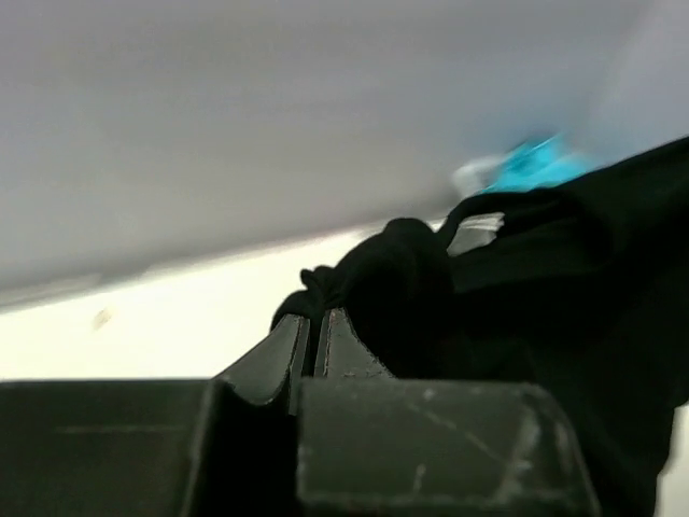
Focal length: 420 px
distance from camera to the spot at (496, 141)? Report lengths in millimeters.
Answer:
Around 764 mm.
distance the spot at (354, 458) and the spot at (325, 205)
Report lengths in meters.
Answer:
Around 0.718 m.
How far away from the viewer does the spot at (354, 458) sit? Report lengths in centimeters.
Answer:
It's 3.1 cm away.
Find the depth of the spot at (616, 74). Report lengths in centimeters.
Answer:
Roughly 70.2 cm.
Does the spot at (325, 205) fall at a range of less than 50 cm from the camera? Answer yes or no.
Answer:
No
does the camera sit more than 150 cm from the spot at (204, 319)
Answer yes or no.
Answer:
No
